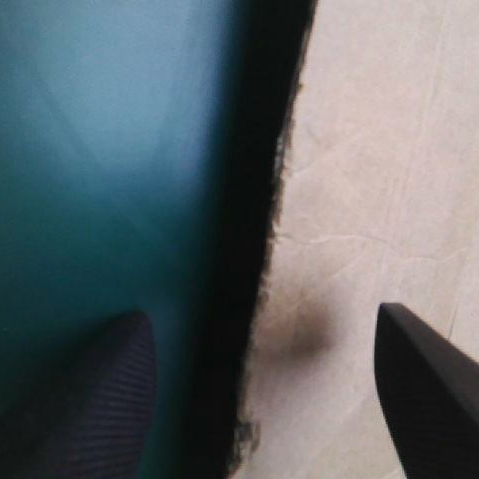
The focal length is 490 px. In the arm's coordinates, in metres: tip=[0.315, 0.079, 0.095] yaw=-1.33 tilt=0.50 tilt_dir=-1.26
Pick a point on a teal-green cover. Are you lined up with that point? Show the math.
Teal-green cover: pixel (63, 181)
Spot straight below the gripper: (237, 317)
Error right in the picture ≈ -0.039 m
Error up in the picture ≈ 0.044 m
Picture right, in the arm's axes = (cos(yaw), sin(yaw)) = (cos(-1.33), sin(-1.33)) = (0.238, -0.971)
Picture up, in the arm's axes = (-sin(yaw), cos(yaw)) = (0.971, 0.238)
Move = error right · picture right + error up · picture up = -0.039 · (0.238, -0.971) + 0.044 · (0.971, 0.238) = (0.033, 0.048) m
Target = tip + move = (0.315, 0.079) + (0.033, 0.048) = (0.348, 0.127) m
Distance to move = √(0.033² + 0.048²) = 0.058 m
Lined up (within 0.02 m)? 0.058 ≥ 0.02, so no
